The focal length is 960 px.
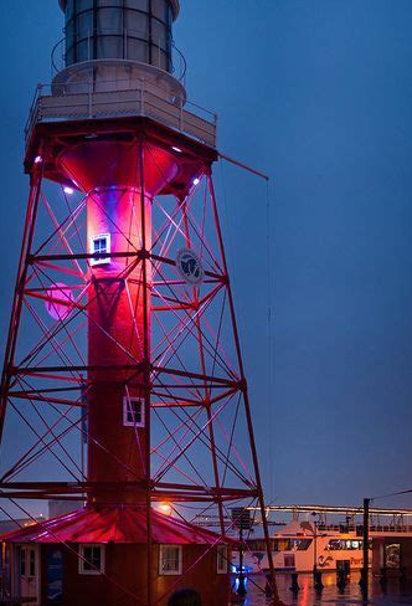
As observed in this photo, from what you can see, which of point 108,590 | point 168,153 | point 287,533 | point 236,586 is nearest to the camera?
point 108,590

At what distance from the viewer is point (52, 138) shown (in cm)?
3665

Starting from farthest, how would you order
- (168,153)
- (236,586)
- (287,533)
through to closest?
(287,533), (236,586), (168,153)

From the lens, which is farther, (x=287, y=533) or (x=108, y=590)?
(x=287, y=533)

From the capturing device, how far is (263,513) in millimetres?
35474

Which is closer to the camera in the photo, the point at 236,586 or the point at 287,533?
the point at 236,586

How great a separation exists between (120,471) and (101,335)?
16.9ft

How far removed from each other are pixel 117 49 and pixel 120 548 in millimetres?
18920

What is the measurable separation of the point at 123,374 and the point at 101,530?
610cm

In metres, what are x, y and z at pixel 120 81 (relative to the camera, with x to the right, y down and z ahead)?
(-3.33, -8.66, 37.31)

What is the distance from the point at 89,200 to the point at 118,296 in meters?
4.26

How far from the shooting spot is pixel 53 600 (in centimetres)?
3374

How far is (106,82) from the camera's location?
3745 cm

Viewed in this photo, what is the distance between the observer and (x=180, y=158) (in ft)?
127

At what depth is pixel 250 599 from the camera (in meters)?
41.6

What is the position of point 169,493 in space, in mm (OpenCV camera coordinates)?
(-1277, 6656, 33886)

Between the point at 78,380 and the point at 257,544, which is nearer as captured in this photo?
the point at 78,380

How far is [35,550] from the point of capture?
110 feet

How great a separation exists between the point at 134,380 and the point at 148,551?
764 centimetres

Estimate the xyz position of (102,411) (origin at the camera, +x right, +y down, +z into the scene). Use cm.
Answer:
(-386, 405, 3610)

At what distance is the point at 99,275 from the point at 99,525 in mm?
9544

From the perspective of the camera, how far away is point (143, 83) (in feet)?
121

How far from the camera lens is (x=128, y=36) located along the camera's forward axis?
37.9 meters
